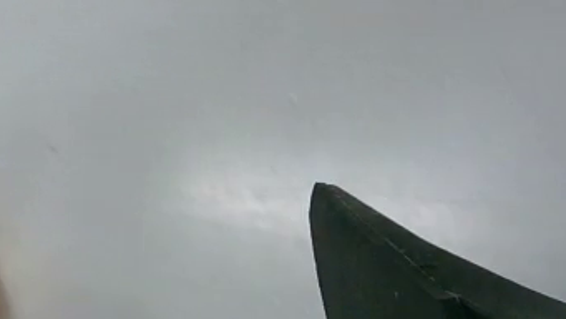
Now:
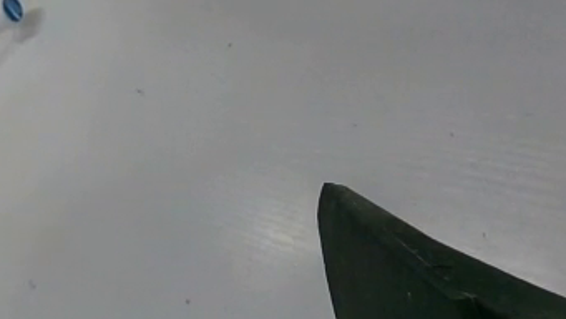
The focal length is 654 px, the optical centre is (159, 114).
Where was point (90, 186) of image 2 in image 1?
[20, 254]
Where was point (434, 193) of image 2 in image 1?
hidden
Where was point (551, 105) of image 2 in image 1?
[458, 133]
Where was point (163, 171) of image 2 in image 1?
[93, 231]
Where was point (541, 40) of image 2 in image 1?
[439, 67]
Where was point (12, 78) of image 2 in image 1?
out of view
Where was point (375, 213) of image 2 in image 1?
on the gripper
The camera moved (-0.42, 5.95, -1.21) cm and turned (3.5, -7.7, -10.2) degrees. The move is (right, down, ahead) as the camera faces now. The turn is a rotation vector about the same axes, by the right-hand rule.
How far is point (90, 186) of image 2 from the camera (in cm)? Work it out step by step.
Match in image 1: (20, 254)
Lens distortion: small
With the camera's turn undone = (20, 254) rotated by (-3.5, 7.7, 10.2) degrees = (82, 274)
Disparity in y = 274 - 186 = 88 px
Pixels from centre = 274 - 114 = 160 px
Depth = (focal length · move down - pixels from centre · move ahead) / disparity = (654 · 5.95 - 160 · (-1.21)) / 88 = (3891.3 - (-193.6)) / 88 = 4084.9 / 88 = 46.4 cm
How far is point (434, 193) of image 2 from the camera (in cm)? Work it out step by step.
Match in image 1: hidden, so can't triangulate
Estimated depth ≈ 31.6 cm
